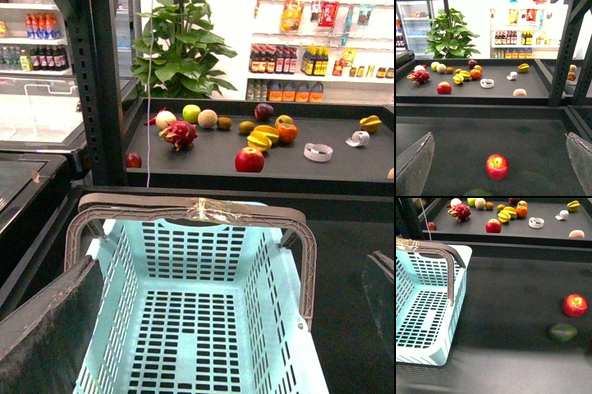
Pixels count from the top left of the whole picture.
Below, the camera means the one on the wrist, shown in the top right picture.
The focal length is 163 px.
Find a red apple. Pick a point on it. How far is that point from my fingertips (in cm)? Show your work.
Where the fingertips would meet: pixel (496, 136), depth ≈ 10.0 cm
Red apple: pixel (496, 166), depth ≈ 53.0 cm
Ahead = object depth - fingertip depth = 53.0 - 10.0 = 43.0 cm
Right of the fingertips ≈ 3.4 cm
Down from the fingertips ≈ 19.6 cm
Total distance = √(ahead² + right² + down²) = √(43.0² + 3.4² + 19.6²) = 47.4 cm
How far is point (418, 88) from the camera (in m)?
1.173
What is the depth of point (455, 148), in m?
0.678
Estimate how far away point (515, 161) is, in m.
0.611
